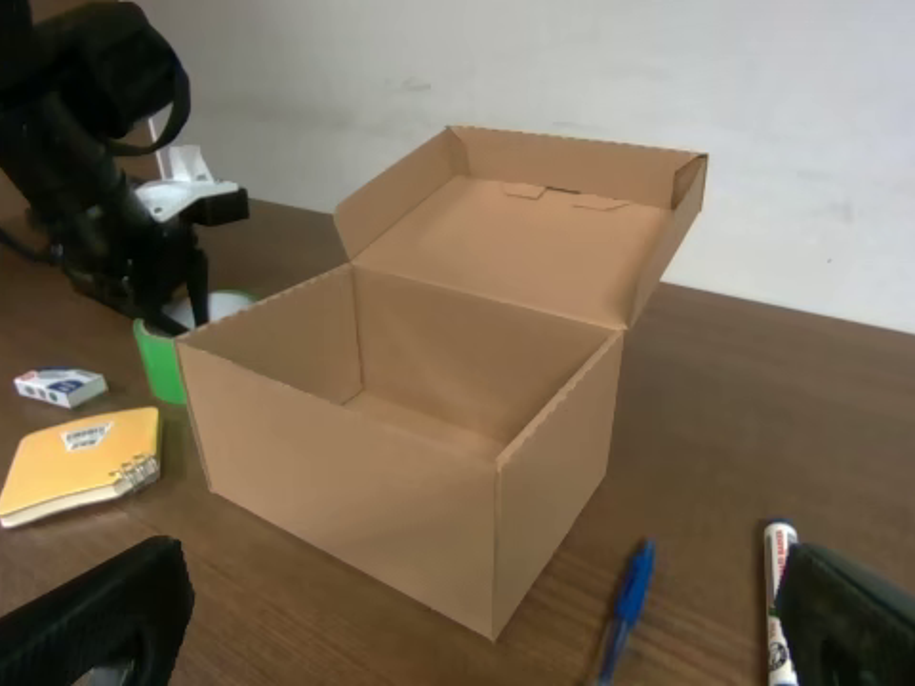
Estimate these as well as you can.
Query: How far off is the box at (x=401, y=391) from whoever took this picture? (Unit: inches) A rough figure will do.
Result: 17
Query: how should the end effector move to reach the blue pen, relative to itself
(Unit: inches) A rough figure will do. Use signs: + is right and down and forward.
Result: (3, 6, 6)
Query: So is the box at (x=401, y=391) left of the fingers, or right of them?
Result: left
Query: camera to the yellow spiral notepad distance pls
(Unit: inches) A rough figure will do.
Result: 14
